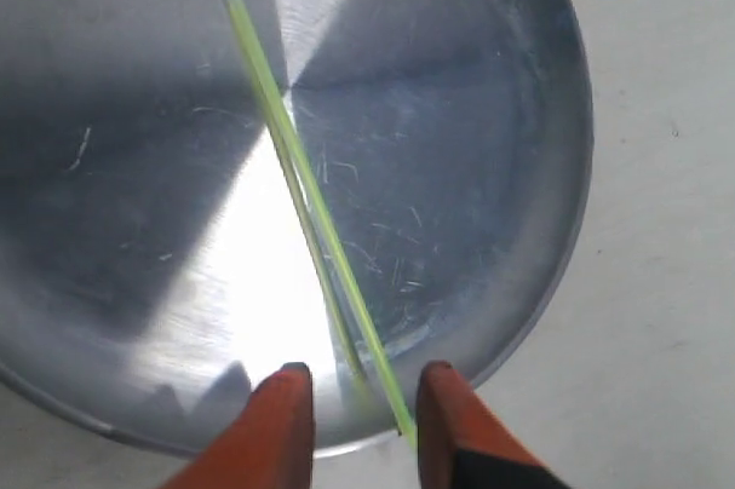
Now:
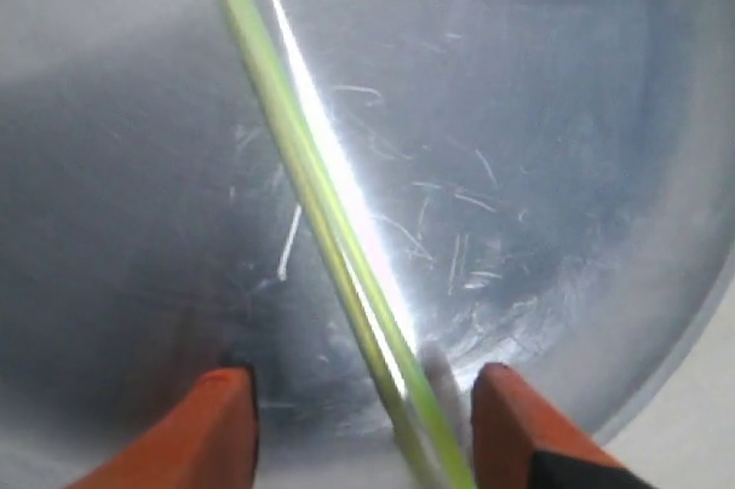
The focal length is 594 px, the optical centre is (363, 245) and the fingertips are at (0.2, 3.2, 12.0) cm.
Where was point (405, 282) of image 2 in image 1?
[363, 286]
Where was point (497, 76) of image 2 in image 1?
[425, 161]
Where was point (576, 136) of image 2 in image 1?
[470, 200]
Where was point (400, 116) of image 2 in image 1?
[366, 183]
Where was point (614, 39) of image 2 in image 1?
[494, 141]
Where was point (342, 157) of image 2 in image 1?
[330, 208]
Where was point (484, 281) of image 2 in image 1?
[413, 287]
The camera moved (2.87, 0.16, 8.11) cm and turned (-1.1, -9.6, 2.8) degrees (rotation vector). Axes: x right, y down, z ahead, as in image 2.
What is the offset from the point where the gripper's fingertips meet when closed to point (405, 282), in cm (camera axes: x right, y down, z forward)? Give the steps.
Same point in image 1: (363, 286)
Lens distortion: small
Without the rotation = (363, 286) rotated by (1.1, 9.6, -2.8) degrees = (465, 273)
Parallax in x = 465 - 405 = 60 px
Pixels from centre = 465 - 363 = 102 px
Depth = (focal length · move right - pixels from centre · move ahead) / parallax = (594 · 2.87 - 102 · 8.11) / 60 = (1704.78 - 827.22) / 60 = 877.56 / 60 = 14.6 cm
Right of the camera = (x - centre x) · depth / focal length = (405 - 363) · 14.6 / 594 = 1.0 cm
Down from the camera = (y - centre y) · depth / focal length = (282 - 245) · 14.6 / 594 = 0.9 cm
From the fingertips = (right, down, depth) - fingertips = (1.0, 0.9, 14.6) - (0.2, 3.2, 12.0) = (0.8, -2.3, 2.6) cm
Is that point where the fingertips would close? no
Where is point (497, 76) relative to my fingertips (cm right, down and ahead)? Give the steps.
Same point in image 1: (425, 161)
Lens distortion: small
Without the rotation = (425, 161) rotated by (1.1, 9.6, -2.8) degrees = (524, 141)
Parallax in y = 141 - 76 = 65 px
Pixels from centre = 141 - 245 = -104 px
Depth = (focal length · move down - pixels from centre · move ahead) / parallax = (594 · 0.16 - (-104) · 8.11) / 65 = (95.04 - (-843.44)) / 65 = 938.48 / 65 = 14.4 cm
Right of the camera = (x - centre x) · depth / focal length = (497 - 363) · 14.4 / 594 = 3.2 cm
Down from the camera = (y - centre y) · depth / focal length = (76 - 245) · 14.4 / 594 = -4.1 cm
From the fingertips = (right, down, depth) - fingertips = (3.2, -4.1, 14.4) - (0.2, 3.2, 12.0) = (3.0, -7.3, 2.4) cm
Is that point where the fingertips would close? no
